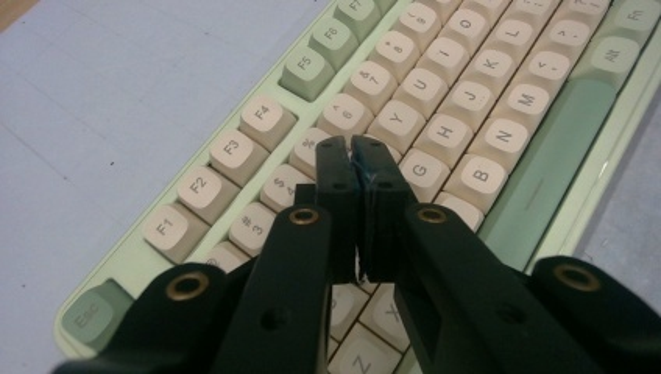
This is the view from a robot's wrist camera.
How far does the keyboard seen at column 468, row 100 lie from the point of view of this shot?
That's 0.133 m.
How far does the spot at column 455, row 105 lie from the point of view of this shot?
That's 0.133 m.
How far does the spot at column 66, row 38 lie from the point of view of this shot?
That's 0.238 m.
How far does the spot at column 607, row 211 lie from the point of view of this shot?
That's 0.137 m.
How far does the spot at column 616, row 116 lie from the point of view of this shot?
That's 0.130 m.
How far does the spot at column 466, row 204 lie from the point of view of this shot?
That's 0.117 m.
